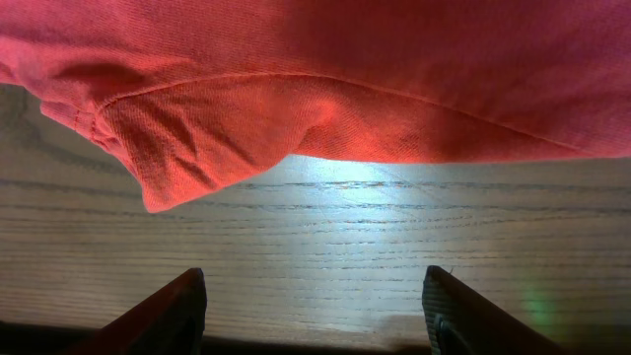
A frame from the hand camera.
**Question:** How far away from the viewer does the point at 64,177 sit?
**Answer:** It's 15.7cm away.

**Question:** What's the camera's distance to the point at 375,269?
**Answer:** It's 15.5cm away.

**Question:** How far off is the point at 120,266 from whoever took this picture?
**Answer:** That's 18.8cm.

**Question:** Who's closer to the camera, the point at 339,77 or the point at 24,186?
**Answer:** Closer: the point at 339,77

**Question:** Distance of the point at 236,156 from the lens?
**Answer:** Roughly 11.6cm from the viewpoint.

